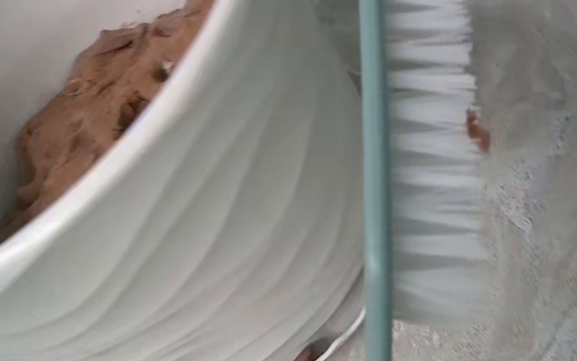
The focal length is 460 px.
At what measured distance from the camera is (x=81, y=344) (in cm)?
15.3

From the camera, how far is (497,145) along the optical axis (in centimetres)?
23.7

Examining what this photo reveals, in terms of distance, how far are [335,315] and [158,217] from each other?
11.4cm

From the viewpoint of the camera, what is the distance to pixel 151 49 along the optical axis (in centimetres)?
22.0

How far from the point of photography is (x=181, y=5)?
23.1cm

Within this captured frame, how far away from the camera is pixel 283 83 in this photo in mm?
140

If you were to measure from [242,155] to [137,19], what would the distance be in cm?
14.2

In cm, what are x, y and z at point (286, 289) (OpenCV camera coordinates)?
(0.1, 3.7, 17.5)

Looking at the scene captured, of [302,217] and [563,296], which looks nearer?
[302,217]

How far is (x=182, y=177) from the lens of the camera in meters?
0.128

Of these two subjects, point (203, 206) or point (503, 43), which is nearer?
point (203, 206)

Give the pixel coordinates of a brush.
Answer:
[434, 124]

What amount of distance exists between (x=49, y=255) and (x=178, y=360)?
2.97 inches

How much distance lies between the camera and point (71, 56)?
252mm

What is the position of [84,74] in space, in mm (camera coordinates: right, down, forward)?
(-97, -50, 242)

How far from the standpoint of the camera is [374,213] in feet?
0.263

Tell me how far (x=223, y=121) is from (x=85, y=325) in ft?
0.225

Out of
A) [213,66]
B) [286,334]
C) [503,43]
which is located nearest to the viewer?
[213,66]
